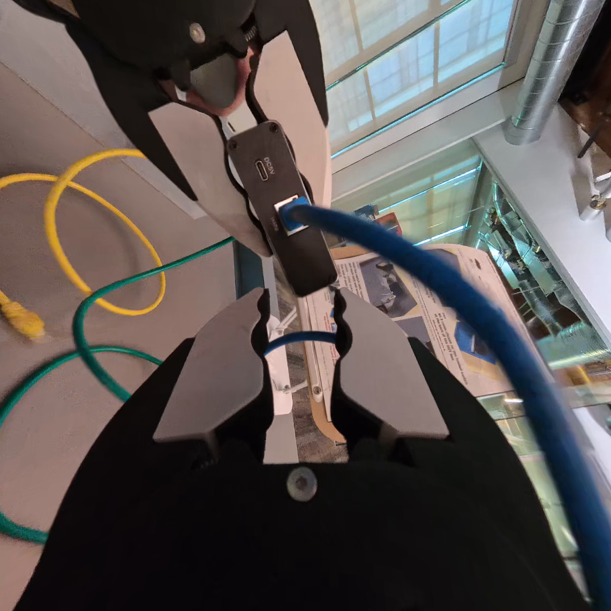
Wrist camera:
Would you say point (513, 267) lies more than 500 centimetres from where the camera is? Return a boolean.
False

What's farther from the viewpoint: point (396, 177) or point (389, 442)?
Point (396, 177) is more distant.

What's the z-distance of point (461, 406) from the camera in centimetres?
It's roughly 7.0 centimetres from the lens.

